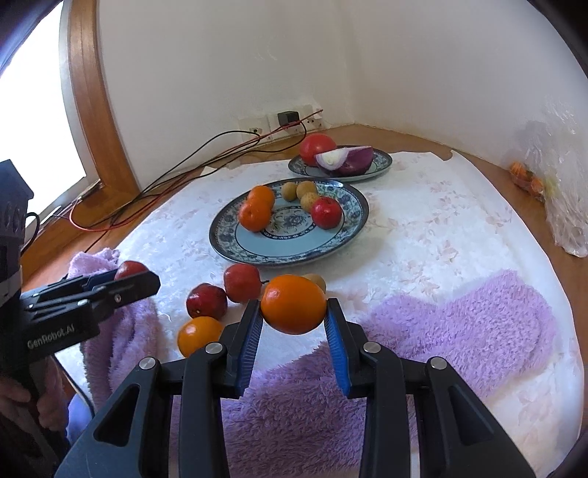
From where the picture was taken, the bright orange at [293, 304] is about 104 mm away.
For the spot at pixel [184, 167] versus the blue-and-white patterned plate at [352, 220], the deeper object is the spot at pixel [184, 167].
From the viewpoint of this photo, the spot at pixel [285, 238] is 229 mm away.
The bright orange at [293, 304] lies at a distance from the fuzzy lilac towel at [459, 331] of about 94 mm.
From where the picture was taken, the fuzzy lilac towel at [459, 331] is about 94 mm away.
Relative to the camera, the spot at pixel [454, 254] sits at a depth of 172 mm.
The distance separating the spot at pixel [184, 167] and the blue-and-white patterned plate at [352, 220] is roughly 533 mm.
